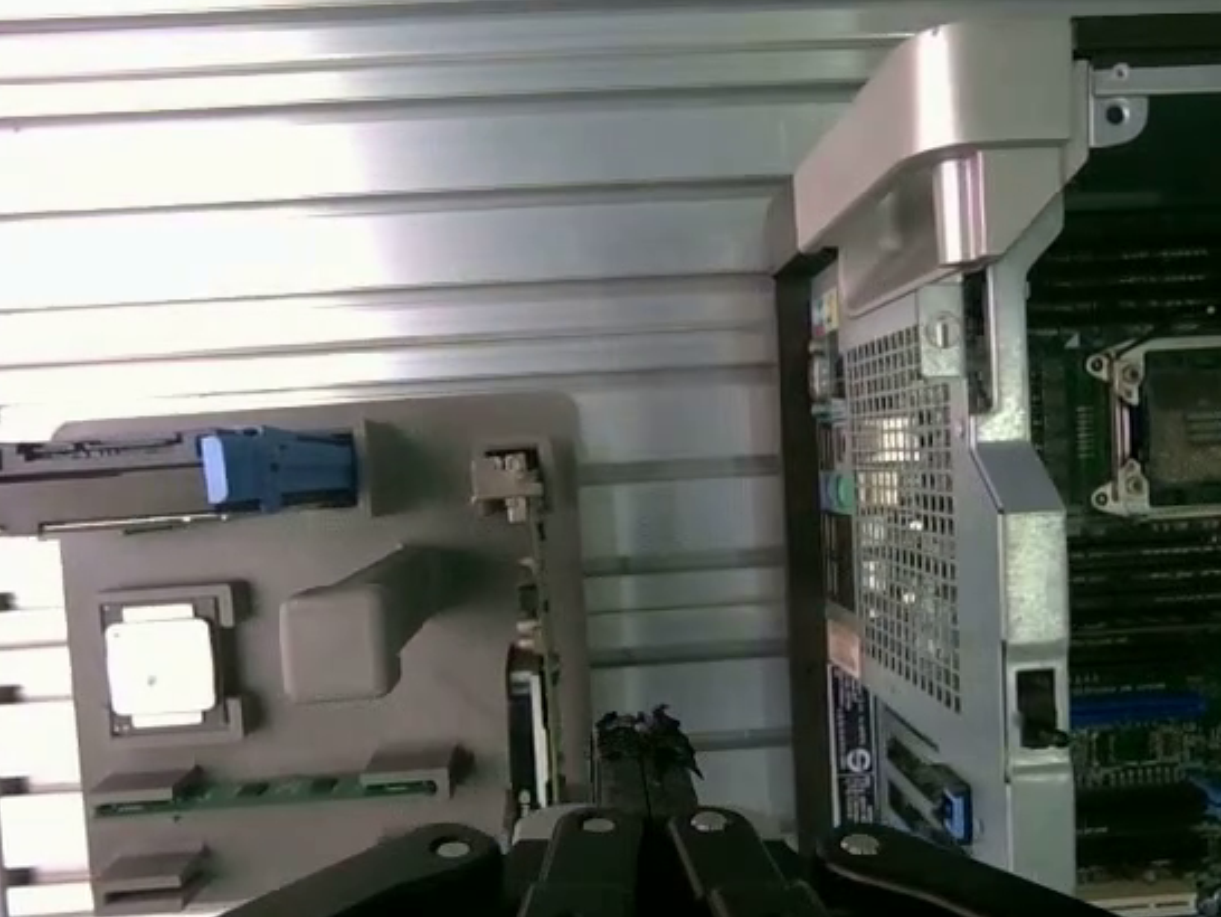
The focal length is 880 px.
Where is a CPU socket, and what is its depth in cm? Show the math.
Position in the image: (1210, 410)
Endpoints: (1199, 336), (1208, 514)
Apparent size = √((1208 - 1199)² + (514 - 336)²) = 178 px
Real size ≈ 7.5 cm
Depth = focal length · real size / apparent size = 880 · 7.5 / 178 = 37.1 cm
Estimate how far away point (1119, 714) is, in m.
0.369
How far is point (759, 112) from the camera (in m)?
0.373
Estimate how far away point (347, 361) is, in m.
0.374
